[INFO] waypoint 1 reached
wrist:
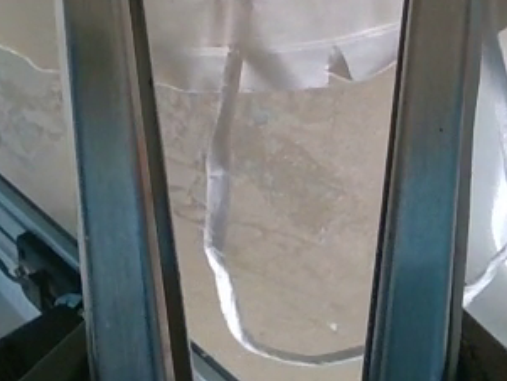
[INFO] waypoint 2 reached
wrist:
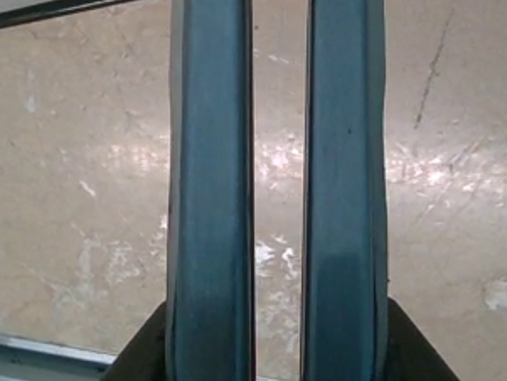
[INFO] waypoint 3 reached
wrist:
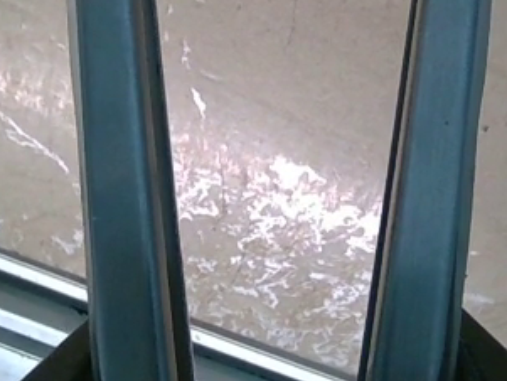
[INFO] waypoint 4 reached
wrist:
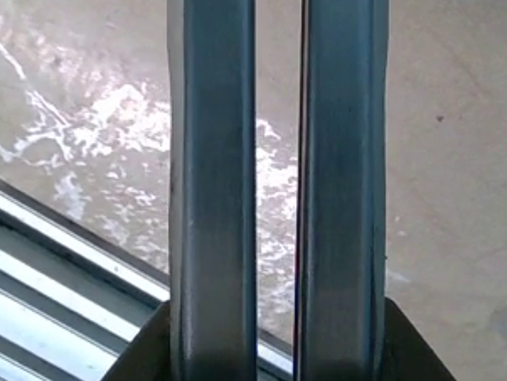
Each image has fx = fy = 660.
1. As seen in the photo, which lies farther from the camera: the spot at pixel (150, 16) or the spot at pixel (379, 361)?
The spot at pixel (150, 16).
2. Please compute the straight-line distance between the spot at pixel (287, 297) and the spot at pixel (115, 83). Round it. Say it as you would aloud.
Eleven centimetres.
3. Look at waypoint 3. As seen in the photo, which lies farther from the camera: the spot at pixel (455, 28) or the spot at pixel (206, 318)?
The spot at pixel (206, 318).
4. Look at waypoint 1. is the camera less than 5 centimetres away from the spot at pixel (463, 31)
No.
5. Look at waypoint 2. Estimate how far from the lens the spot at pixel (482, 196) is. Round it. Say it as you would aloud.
Twenty-four centimetres.
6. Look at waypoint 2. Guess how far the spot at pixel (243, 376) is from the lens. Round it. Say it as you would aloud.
Eight centimetres.
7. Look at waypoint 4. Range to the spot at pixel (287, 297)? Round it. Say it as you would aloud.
Twenty-eight centimetres.
